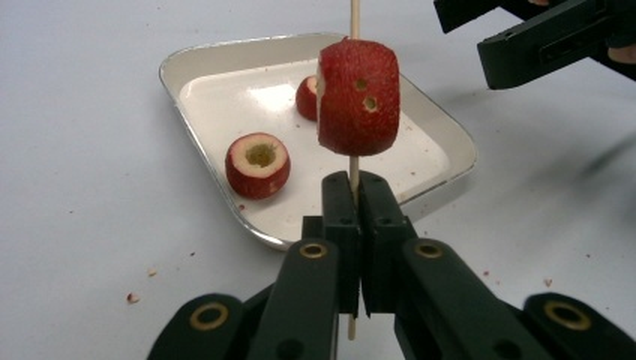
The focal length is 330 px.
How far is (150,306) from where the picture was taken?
118 mm

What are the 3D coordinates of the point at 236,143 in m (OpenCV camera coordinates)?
(-0.037, -0.017, 0.149)

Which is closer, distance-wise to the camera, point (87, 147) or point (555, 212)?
point (87, 147)

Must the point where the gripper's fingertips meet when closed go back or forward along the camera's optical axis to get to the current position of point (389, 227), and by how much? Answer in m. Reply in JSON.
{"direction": "back", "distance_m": 0.045}

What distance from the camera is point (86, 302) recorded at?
115 millimetres

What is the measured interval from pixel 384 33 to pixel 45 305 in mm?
317

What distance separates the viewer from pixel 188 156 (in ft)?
0.547

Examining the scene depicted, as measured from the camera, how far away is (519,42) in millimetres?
128

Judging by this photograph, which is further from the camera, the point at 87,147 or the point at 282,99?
the point at 282,99

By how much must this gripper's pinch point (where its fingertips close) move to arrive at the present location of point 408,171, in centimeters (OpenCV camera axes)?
(4.3, -1.2, 7.7)

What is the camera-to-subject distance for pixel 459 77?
28.9 centimetres

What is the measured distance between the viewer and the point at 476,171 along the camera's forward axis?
0.208 m

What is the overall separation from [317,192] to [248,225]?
1.92 inches

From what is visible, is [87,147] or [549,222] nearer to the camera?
[87,147]

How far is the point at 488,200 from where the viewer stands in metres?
0.193

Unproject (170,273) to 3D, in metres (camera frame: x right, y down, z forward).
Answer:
(-0.058, 0.037, 0.127)

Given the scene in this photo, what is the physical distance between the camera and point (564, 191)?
0.213 m

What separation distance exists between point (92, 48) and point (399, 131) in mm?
205

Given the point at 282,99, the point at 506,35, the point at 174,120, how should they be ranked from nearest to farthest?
the point at 506,35, the point at 174,120, the point at 282,99

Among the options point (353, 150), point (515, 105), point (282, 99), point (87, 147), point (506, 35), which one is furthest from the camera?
point (515, 105)

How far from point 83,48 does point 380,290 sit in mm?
237

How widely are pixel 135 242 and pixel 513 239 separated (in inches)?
7.34

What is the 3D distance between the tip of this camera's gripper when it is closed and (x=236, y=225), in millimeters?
59

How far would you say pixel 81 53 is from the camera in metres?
0.202

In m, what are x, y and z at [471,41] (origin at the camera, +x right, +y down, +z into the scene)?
(0.166, -0.150, 0.350)

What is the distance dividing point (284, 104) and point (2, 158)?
0.458 feet

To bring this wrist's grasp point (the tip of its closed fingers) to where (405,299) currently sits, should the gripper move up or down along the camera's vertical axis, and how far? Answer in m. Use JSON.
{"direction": "down", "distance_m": 0.017}
